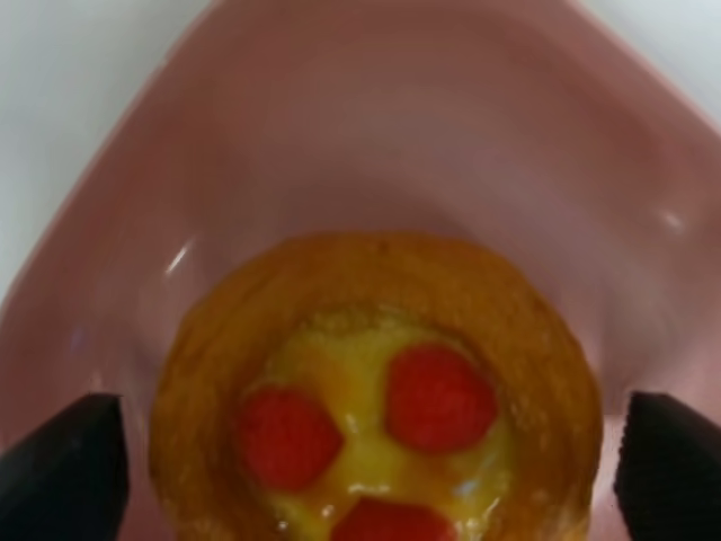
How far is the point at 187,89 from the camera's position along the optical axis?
13.6cm

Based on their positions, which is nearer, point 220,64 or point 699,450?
point 699,450

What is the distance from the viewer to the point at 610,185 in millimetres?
133

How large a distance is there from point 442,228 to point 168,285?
0.059 meters

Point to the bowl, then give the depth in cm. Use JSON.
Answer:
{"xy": [372, 125], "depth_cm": 13.5}

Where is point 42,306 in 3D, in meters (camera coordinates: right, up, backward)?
(-0.068, -0.007, -0.148)

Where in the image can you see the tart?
(376, 384)

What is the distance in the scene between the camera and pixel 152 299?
0.480ft

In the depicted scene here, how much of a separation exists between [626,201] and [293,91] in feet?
0.226

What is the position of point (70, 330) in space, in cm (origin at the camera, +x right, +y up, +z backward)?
(-6.2, -1.2, -14.9)

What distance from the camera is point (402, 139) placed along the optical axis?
5.30 inches

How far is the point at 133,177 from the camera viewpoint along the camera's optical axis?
5.56 inches

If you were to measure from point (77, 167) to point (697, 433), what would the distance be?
0.404 feet

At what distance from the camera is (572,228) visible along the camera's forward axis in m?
0.135

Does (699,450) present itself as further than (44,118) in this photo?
No

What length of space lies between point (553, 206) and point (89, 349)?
0.102 m

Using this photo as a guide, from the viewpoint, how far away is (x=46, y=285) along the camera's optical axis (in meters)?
0.147

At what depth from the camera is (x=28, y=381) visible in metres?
0.150
